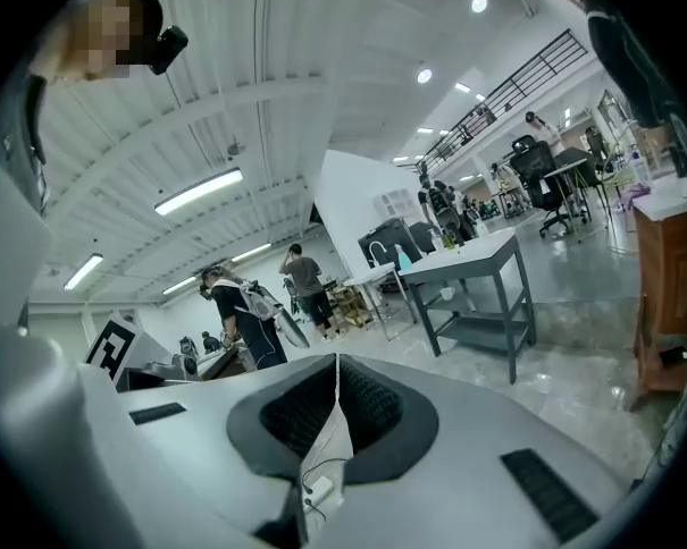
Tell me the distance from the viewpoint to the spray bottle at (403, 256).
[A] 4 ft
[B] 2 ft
[A] 4 ft
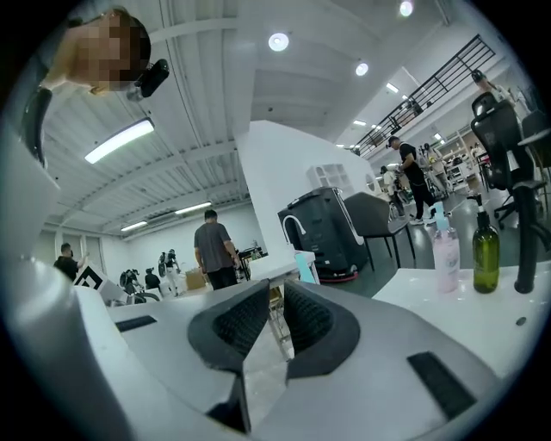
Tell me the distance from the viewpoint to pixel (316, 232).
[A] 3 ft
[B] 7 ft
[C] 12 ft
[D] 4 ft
[D] 4 ft
